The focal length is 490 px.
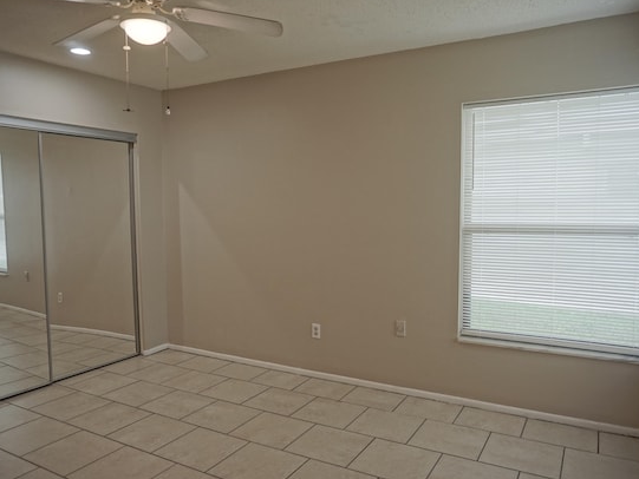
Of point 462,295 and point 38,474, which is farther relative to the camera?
point 462,295

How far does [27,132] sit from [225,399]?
2508 millimetres

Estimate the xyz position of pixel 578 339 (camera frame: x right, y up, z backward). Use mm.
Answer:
(1642, -634, -3153)

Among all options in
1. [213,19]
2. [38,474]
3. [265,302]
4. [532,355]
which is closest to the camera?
[213,19]

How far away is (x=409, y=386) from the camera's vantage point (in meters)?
3.69

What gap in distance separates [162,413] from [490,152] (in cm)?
287

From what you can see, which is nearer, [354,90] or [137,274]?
[354,90]

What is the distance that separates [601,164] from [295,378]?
271cm

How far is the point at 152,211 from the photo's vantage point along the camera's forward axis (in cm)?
466

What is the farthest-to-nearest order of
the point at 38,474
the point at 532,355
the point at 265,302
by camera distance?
the point at 265,302 → the point at 532,355 → the point at 38,474

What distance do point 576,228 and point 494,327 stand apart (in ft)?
2.78

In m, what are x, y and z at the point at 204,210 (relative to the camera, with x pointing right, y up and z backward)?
(-1.06, 0.27, -4.56)

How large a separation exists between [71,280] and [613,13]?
4256 mm

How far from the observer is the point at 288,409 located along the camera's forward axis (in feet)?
11.3

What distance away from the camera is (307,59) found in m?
3.74

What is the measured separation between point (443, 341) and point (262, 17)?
246 centimetres

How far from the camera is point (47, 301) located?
390cm

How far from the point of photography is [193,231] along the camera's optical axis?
464 cm

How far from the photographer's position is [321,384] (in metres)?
3.94

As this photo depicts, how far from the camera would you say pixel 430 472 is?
2638 mm

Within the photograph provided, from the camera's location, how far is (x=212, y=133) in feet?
14.6

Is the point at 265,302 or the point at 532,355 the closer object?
the point at 532,355

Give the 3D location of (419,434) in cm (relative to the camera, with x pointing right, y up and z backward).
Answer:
(62, -121, -306)
